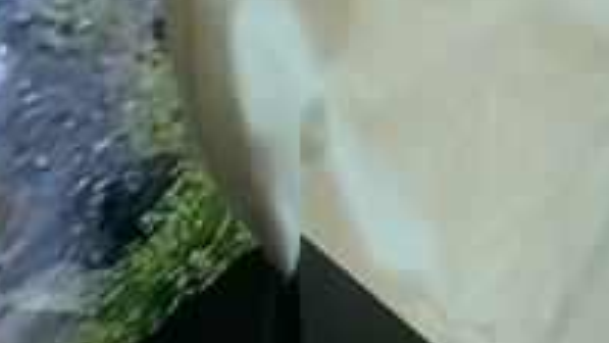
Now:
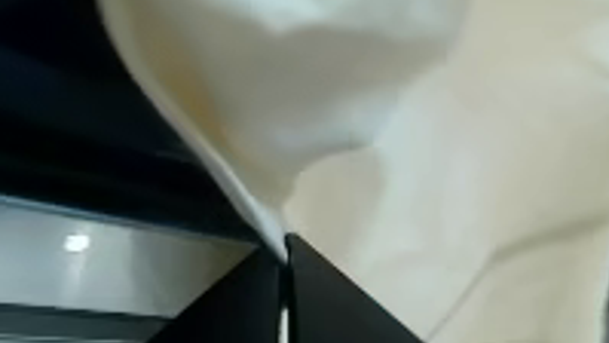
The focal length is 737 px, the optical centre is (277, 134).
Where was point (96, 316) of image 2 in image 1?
out of view
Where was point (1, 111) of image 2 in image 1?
out of view
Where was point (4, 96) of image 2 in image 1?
out of view
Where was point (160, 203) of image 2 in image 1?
out of view
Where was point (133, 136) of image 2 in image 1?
out of view
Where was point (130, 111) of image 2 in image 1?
out of view
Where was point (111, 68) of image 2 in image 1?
out of view
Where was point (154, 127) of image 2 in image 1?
out of view
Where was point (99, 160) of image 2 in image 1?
out of view
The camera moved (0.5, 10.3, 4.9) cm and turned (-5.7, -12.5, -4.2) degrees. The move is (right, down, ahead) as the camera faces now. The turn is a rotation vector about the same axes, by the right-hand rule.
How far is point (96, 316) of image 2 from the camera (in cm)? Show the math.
Match in image 1: out of view, so can't triangulate
Depth by eye ~ 16.8 cm
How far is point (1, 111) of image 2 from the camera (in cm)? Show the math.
Match in image 1: out of view, so can't triangulate
Depth by eye ~ 14.2 cm
